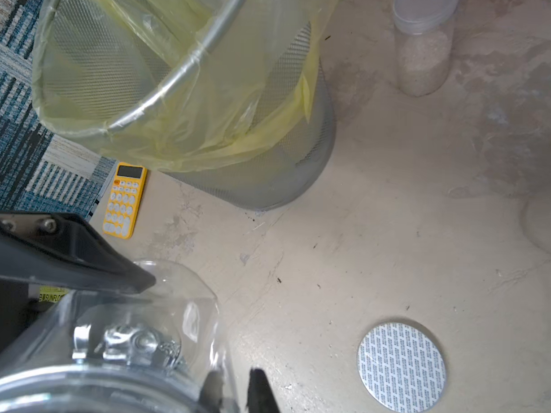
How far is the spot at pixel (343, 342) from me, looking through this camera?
14.6 inches

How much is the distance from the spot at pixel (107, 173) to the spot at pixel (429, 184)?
26.4 inches

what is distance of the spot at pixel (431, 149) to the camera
15.5 inches

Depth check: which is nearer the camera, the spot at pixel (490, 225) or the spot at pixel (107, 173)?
the spot at pixel (490, 225)

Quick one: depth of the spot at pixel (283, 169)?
14.3 inches

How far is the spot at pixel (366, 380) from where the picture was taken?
13.7 inches

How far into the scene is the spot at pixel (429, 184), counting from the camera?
15.1 inches

